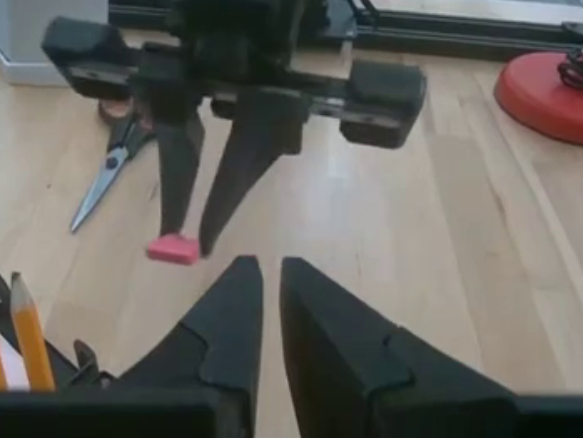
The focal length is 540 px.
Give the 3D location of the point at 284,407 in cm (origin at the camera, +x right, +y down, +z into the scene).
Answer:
(-0.5, 11.1, 32.4)

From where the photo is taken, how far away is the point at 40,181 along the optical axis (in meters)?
0.43

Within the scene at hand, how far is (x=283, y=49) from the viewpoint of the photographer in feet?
0.81

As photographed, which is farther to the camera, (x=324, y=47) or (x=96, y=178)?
(x=324, y=47)

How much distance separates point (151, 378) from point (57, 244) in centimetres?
36.2

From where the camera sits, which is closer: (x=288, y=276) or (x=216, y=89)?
(x=288, y=276)

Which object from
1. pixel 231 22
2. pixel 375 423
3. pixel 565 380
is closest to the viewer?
pixel 375 423

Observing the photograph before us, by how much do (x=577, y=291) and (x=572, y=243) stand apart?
0.05 meters

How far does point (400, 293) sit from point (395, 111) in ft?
0.60

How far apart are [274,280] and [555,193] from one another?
272 mm

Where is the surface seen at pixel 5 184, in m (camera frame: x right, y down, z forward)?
(-0.238, -0.028, 0.423)

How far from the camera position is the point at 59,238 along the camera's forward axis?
1.283 ft

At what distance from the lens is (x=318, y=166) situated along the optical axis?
1.613 ft

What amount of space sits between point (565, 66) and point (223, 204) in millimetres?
481

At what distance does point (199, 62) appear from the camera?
9.71 inches

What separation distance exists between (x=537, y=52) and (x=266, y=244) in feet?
1.38

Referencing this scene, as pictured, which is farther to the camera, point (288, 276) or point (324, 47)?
point (324, 47)

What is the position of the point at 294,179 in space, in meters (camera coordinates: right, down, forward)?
(0.001, -0.034, 0.474)

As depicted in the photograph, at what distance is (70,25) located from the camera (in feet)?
0.81

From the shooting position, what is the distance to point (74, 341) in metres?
0.33

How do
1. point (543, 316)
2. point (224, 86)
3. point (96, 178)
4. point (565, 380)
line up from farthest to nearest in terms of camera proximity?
point (96, 178), point (543, 316), point (565, 380), point (224, 86)

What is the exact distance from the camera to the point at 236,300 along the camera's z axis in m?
0.09

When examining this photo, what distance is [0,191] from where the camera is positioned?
1.370ft
